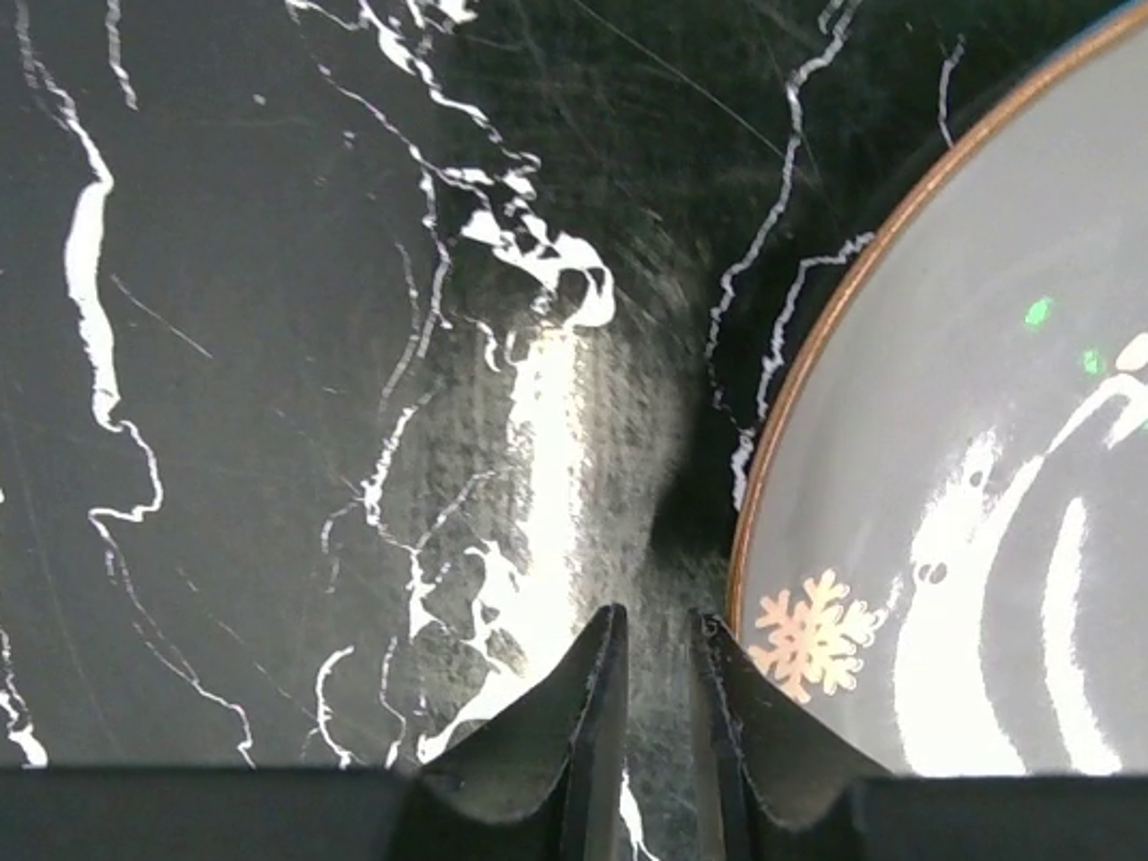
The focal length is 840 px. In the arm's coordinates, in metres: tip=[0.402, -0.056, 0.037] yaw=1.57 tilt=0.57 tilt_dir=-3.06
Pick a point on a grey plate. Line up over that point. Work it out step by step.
Grey plate: at (1050, 524)
Where the gripper would land: (672, 578)
Gap right in the picture ≈ 0.069 m
Gap up in the picture ≈ 0.018 m
Picture right, in the arm's axes = (cos(yaw), sin(yaw)) = (cos(1.57), sin(1.57)) = (0.001, 1.000)
Picture up, in the arm's axes = (-sin(yaw), cos(yaw)) = (-1.000, 0.001)
Move = gap right × picture right + gap up × picture up = 0.069 × (0.001, 1.000) + 0.018 × (-1.000, 0.001) = (-0.018, 0.069) m
New position = tip + move = (0.402, -0.056) + (-0.018, 0.069) = (0.384, 0.013) m
Length of the move = √((-0.018)² + 0.069²) = 0.071 m
Lined up to begin with (within 0.02 m)? 0.071 ≥ 0.02, so no
